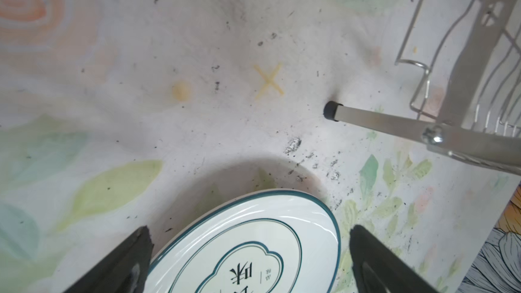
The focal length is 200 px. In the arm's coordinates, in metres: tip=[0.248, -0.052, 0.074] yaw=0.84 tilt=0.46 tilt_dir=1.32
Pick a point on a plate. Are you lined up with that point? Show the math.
Plate: pixel (244, 256)
Going straight down, the gripper lands at: (214, 174)
Gap right in the image: about 0.023 m
Gap up in the image: about -0.076 m
Image right, in the arm's axes = (cos(yaw), sin(yaw)) = (cos(0.84), sin(0.84)) = (0.667, 0.745)
Image up, in the arm's axes = (-sin(yaw), cos(yaw)) = (-0.745, 0.667)
Move = gap right * image right + gap up * image up = 0.023 * (0.667, 0.745) + (-0.076) * (-0.745, 0.667) = (0.072, -0.034) m
Goal = tip + move = (0.248, -0.052) + (0.072, -0.034) = (0.320, -0.086) m
Length of the move = sqrt(0.072^2 + (-0.034)^2) = 0.080 m
Lined up (within 0.02 m)? 0.080 >= 0.02, so no
